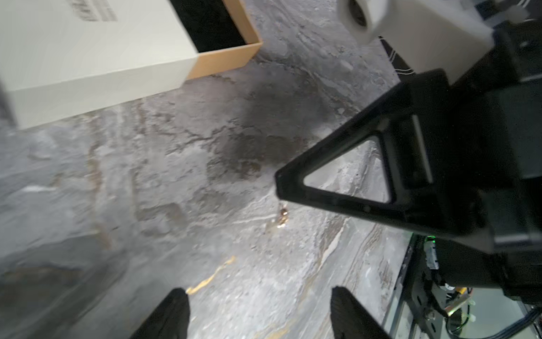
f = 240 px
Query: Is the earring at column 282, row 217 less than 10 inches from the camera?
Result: yes
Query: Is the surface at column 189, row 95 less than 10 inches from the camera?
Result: yes
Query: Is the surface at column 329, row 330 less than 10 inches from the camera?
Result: yes
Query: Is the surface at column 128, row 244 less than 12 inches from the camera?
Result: yes
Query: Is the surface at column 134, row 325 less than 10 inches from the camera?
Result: yes
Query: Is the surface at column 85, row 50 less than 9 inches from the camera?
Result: yes
